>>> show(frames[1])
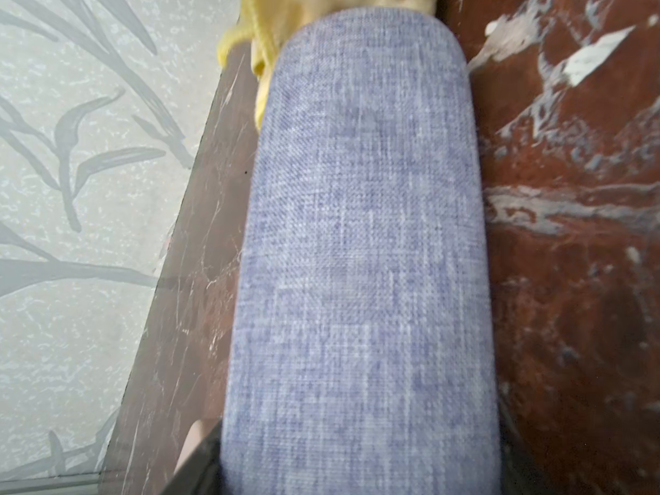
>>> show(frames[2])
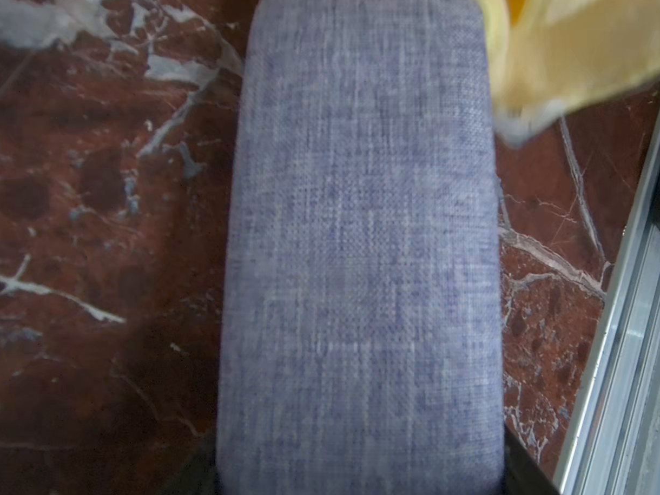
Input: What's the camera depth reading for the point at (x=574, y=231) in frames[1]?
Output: about 8.8 centimeters
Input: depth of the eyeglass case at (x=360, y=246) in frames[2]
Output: about 7.3 centimeters
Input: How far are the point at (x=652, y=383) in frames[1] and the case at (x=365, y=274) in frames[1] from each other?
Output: about 6.2 centimeters
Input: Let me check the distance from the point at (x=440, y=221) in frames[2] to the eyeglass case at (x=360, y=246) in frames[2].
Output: about 1.7 centimeters
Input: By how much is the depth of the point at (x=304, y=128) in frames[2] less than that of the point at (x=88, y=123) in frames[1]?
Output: 47.3 centimeters
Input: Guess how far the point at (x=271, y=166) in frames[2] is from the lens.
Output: about 7.9 centimeters
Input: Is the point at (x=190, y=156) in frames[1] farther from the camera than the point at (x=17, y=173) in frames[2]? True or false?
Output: true
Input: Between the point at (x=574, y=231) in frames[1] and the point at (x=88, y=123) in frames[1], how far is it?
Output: about 64.0 centimeters
